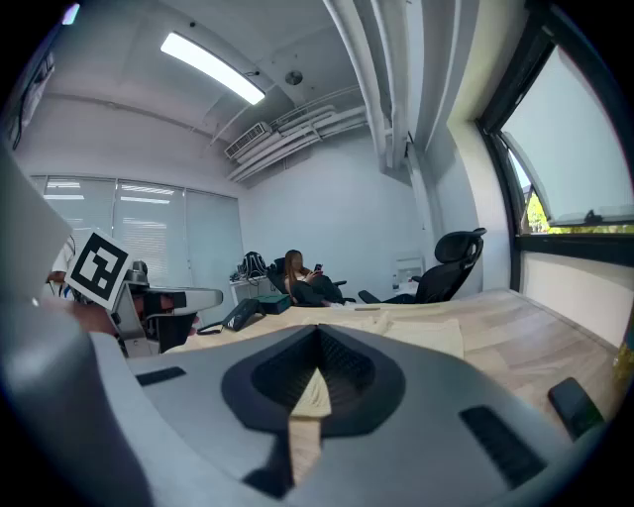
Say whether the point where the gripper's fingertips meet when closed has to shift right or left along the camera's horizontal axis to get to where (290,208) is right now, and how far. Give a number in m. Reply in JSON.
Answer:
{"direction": "left", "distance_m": 0.447}

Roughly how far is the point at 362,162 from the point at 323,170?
61.3 centimetres

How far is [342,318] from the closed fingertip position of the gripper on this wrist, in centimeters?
54.2

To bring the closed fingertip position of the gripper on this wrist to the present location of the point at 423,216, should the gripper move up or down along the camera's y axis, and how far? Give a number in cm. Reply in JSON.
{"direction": "up", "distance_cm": 40.9}

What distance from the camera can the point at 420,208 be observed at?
4.485 feet

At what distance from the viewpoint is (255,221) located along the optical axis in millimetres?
2820

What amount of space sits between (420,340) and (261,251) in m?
2.796

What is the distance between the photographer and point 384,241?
73.14 inches

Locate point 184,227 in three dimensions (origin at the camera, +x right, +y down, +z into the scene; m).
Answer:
(-2.052, -0.370, 1.848)

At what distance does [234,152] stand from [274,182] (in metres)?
0.907

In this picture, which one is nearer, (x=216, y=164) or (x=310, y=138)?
(x=310, y=138)

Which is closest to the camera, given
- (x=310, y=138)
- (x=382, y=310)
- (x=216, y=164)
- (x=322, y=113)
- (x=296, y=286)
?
(x=382, y=310)

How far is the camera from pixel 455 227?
103.0cm

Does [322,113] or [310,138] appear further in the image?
[310,138]

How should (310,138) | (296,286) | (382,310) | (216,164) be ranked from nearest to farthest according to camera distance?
(382,310), (296,286), (310,138), (216,164)

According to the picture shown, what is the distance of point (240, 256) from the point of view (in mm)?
2698

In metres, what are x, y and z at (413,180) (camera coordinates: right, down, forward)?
(1.057, -0.775, 1.387)

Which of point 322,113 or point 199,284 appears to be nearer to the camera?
point 322,113

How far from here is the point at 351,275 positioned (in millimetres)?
2054

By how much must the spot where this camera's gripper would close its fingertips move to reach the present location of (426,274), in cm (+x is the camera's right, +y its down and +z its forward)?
(47.3, 4.8, 44.5)

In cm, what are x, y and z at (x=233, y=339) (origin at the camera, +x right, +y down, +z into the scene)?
(-32.9, 34.5, 48.9)

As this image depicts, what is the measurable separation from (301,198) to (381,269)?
5.423 ft

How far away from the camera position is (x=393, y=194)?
5.861 feet

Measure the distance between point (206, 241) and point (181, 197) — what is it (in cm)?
82.4

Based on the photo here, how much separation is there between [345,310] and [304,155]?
8.537 ft

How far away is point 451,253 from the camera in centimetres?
52.7

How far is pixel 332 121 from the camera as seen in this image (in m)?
1.630
